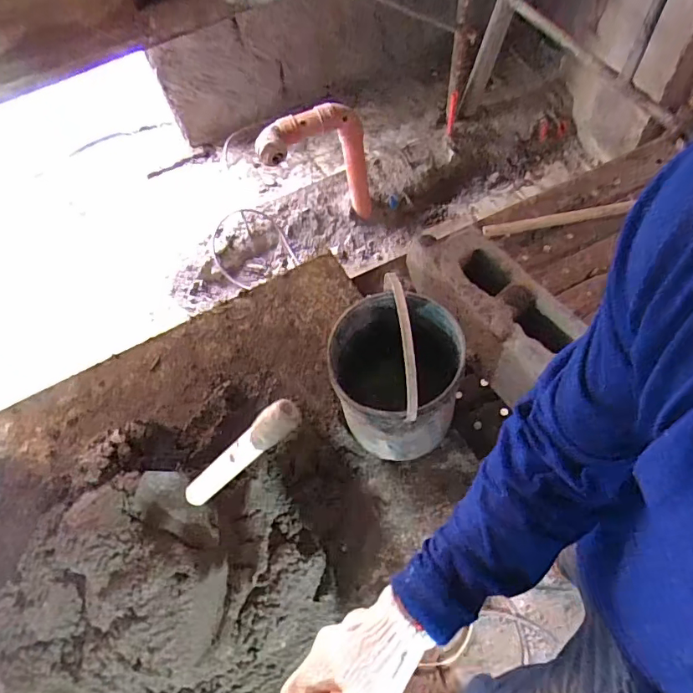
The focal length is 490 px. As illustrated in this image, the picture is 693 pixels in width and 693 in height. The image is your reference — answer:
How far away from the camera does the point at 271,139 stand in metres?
1.246

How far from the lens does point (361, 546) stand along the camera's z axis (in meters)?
0.690

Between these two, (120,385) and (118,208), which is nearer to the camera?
(120,385)

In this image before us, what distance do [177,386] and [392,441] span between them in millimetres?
397

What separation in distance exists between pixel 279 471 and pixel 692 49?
1.471 metres

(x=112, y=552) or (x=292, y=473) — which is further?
(x=292, y=473)

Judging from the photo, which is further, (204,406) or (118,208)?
(118,208)

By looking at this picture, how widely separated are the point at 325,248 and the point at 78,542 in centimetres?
122.9

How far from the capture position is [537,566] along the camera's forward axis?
41.4cm

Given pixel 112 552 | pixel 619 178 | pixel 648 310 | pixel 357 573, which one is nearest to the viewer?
pixel 648 310

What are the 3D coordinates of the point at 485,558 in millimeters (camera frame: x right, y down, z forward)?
(116, 176, 408)

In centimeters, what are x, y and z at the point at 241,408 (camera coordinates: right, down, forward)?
(-17.2, 10.2, 80.4)

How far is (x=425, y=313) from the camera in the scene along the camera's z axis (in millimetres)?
675

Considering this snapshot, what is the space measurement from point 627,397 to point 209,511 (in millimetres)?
493

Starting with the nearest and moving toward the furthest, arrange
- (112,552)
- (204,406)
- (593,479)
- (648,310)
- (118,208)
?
(648,310) < (593,479) < (112,552) < (204,406) < (118,208)

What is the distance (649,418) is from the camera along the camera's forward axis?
0.993ft

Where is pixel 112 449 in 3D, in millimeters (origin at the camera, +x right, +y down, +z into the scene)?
(-342, 150, 719)

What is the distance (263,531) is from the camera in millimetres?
663

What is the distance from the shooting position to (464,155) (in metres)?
1.716

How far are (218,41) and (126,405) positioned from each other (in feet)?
3.930

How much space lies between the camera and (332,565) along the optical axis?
673 mm

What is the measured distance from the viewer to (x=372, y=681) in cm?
39.2

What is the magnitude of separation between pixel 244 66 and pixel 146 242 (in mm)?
687
